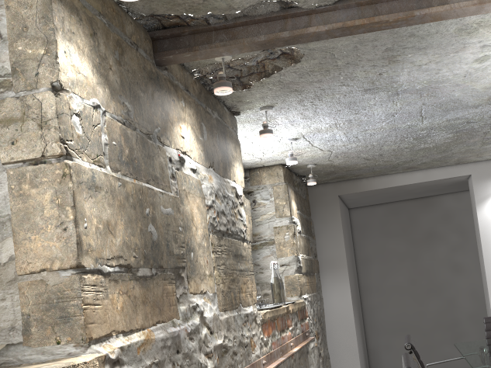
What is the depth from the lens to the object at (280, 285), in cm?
478.8
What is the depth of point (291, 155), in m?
4.508
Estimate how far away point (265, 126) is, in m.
3.643
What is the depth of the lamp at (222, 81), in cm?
278.0
